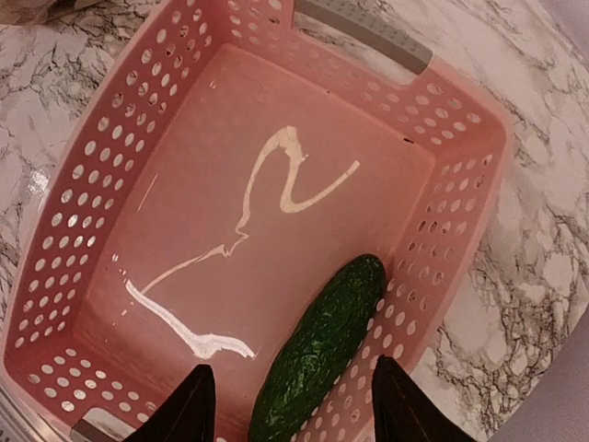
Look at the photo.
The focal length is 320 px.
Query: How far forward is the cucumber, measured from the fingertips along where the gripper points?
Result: 7.3 cm
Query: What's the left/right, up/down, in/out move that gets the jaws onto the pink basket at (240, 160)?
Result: 3.3 cm to the left, then 2.9 cm up, then 15.2 cm forward
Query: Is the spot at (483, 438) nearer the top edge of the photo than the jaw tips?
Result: no
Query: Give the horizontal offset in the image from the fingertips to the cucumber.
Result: 2.5 cm to the right
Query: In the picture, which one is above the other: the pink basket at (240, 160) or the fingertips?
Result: the pink basket at (240, 160)
